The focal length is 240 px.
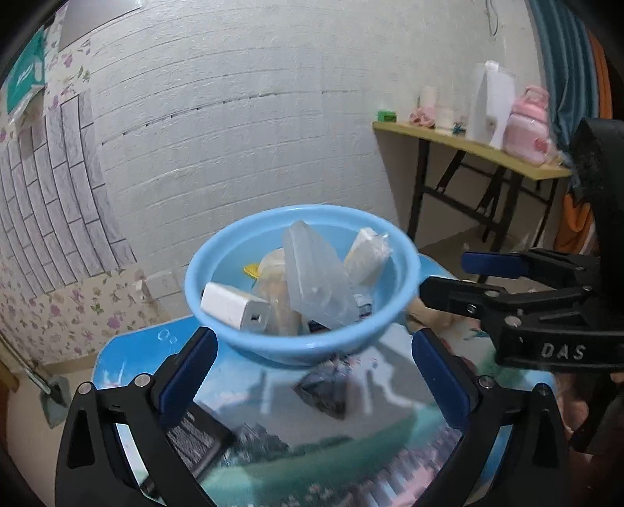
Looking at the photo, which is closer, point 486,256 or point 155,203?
point 486,256

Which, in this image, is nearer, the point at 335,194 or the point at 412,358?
the point at 412,358

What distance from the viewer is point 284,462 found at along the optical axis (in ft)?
0.51

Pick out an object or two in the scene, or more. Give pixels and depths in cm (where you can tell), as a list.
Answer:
- pink bottle (527, 129)
- clear plastic box (316, 281)
- white charger cube (234, 308): 16.5 cm
- dark packet (324, 394): 19.2 cm
- white packet (367, 254): 24.6 cm
- small picture-printed table (351, 449): 16.2 cm

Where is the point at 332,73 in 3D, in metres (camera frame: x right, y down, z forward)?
(0.057, -0.580, 0.575)

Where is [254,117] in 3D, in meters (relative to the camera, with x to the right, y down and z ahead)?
(-0.167, -0.405, 0.575)

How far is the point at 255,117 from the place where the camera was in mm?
576

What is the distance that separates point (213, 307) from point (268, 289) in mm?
95

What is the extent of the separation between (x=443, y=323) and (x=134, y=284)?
88.0cm

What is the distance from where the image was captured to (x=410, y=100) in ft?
2.36

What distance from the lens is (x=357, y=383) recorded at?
0.22 m

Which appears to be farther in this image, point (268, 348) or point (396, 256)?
point (396, 256)

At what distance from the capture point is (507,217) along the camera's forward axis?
0.52 m

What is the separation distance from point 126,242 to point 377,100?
0.96 m

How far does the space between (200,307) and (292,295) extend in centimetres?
8.4

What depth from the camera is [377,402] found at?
19.9 centimetres

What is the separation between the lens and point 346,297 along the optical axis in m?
0.20

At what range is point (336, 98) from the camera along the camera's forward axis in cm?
63.1
